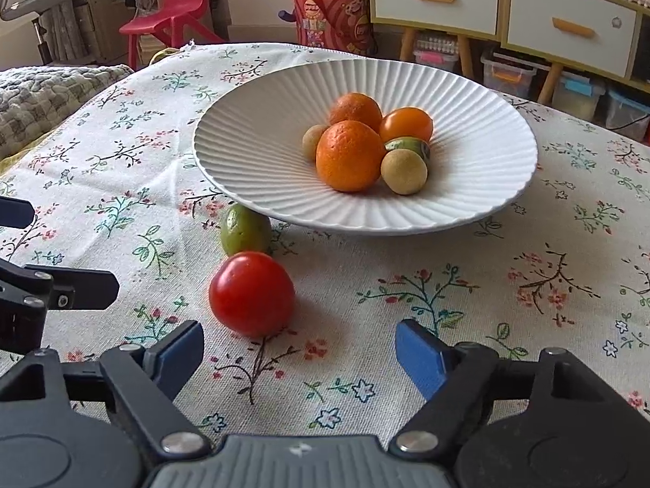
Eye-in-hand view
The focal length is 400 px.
Q1. Does the red tomato near (253, 294) measure more than 2 cm in width? Answer yes or no.
A1. yes

Q2. Measured from the camera, is the red tomato near (253, 294) closer or farther than the white ribbed plate near (247, 142)?
A2. closer

Q3. how far and which way, in camera directions (left/right, up/down, forward/back), is the red tomato near (253, 294) from the green fruit near (247, 231)? Measure in centimeters.
A3. right by 0.7 cm / down by 2.6 cm / back by 3.3 cm

Q4. Toward the white ribbed plate near (247, 142), does the red tomato near (253, 294) need to move up or down in the image?
A4. up

